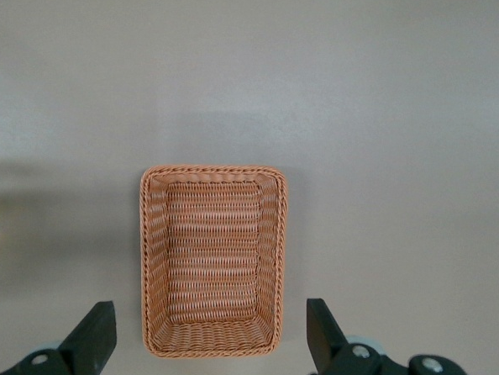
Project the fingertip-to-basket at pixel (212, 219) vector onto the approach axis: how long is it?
~0.428 m
